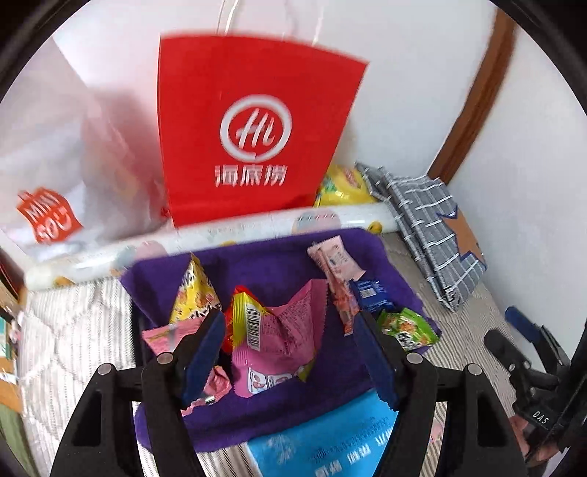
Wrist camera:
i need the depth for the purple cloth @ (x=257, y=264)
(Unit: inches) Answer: approx. 11.3 inches
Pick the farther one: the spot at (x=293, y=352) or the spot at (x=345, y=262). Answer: the spot at (x=345, y=262)
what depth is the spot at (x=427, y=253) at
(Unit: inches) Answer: approx. 12.9 inches
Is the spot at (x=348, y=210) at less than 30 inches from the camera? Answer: yep
